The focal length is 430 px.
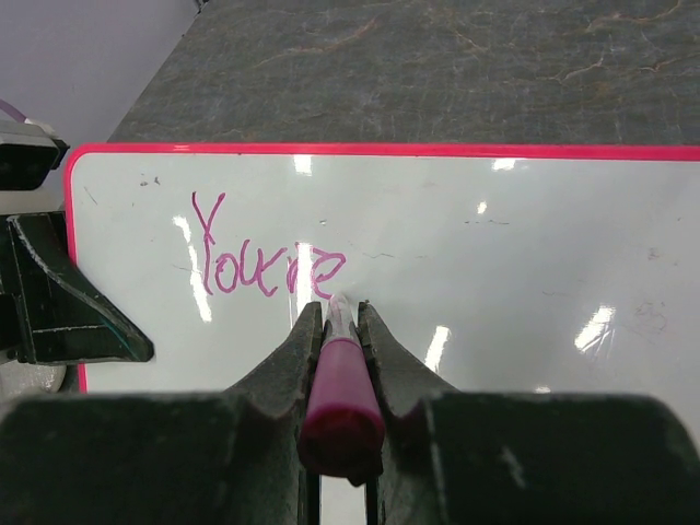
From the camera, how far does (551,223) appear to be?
0.19 metres

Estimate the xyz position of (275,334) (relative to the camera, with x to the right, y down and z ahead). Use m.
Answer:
(-0.041, 0.040, 0.242)

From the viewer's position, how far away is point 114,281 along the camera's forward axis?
0.28 m

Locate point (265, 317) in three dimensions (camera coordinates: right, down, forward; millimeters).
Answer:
(-47, 31, 243)

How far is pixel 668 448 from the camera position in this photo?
3.3 cm

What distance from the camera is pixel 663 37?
40.1cm

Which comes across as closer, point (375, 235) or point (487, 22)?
point (375, 235)

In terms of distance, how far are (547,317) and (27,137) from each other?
0.33 m

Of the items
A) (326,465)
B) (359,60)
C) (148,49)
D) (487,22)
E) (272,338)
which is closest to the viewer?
(326,465)

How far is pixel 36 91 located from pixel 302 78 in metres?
0.39

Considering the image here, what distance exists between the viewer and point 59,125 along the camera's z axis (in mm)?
642

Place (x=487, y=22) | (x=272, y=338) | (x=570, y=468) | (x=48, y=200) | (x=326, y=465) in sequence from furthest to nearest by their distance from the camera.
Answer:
(x=487, y=22) > (x=48, y=200) > (x=272, y=338) > (x=326, y=465) > (x=570, y=468)

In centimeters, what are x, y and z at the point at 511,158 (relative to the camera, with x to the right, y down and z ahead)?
(7.2, -4.6, 18.7)

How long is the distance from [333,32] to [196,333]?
47.1 centimetres

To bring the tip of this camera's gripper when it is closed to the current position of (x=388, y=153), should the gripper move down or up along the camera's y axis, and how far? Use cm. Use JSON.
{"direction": "up", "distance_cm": 7.1}

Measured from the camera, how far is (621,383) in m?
0.18

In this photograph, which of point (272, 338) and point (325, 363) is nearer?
point (325, 363)

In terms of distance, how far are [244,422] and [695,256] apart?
0.20 m

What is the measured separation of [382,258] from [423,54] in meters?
0.38

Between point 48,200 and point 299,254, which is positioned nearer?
point 299,254

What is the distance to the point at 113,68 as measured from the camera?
68.6cm

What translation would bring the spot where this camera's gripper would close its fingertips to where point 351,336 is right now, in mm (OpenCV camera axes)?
(3, 2, -32)

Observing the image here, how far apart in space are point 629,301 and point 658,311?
0.01 meters

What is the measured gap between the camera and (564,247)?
186mm

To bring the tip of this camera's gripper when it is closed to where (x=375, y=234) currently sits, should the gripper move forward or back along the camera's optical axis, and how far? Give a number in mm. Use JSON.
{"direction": "forward", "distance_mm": 65}

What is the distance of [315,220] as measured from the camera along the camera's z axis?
0.22 m

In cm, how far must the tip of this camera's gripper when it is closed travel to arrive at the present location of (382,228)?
7.5
